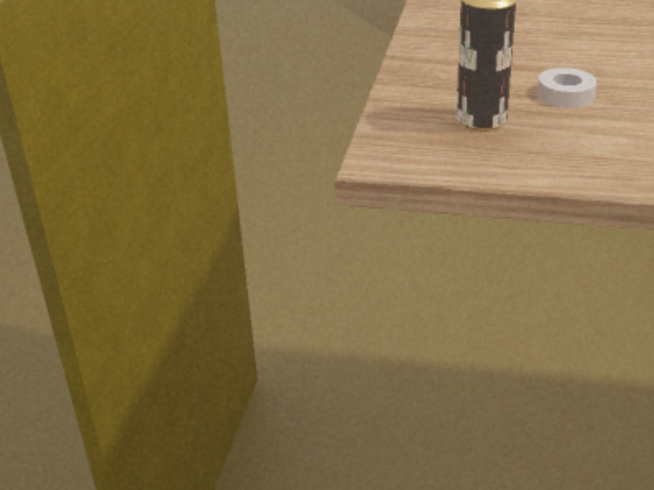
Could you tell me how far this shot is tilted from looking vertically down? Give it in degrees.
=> 56°.
